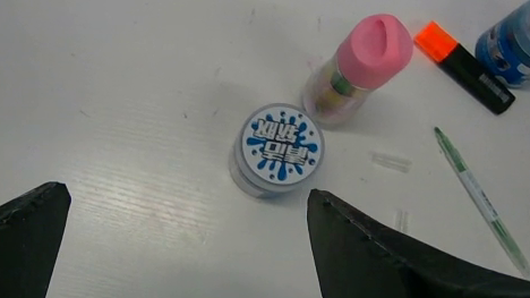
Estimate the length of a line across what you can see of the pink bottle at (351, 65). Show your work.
Physical size ~ 3.6 cm
Endpoints: (337, 51), (375, 89)
Size in the image = sqrt((375 - 337)**2 + (89 - 51)**2) = 54 px
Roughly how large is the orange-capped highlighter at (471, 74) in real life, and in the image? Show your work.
Physical size ~ 10.4 cm
Endpoints: (422, 29), (507, 108)
Size in the image = sqrt((507 - 422)**2 + (108 - 29)**2) = 116 px
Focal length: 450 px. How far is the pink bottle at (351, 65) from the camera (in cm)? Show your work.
Depth = focal length * physical size / size in the image = 450 * 3.6 / 54 = 30.0 cm
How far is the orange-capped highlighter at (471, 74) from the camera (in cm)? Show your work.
Depth = focal length * physical size / size in the image = 450 * 10.4 / 116 = 40.3 cm
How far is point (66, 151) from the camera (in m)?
0.385
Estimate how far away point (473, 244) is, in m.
0.380
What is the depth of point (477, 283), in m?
0.070
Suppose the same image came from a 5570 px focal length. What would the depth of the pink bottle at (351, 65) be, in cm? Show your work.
Depth = focal length * physical size / size in the image = 5570 * 3.6 / 54 = 371.3 cm
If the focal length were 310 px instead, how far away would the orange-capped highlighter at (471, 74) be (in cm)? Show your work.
Depth = focal length * physical size / size in the image = 310 * 10.4 / 116 = 27.8 cm
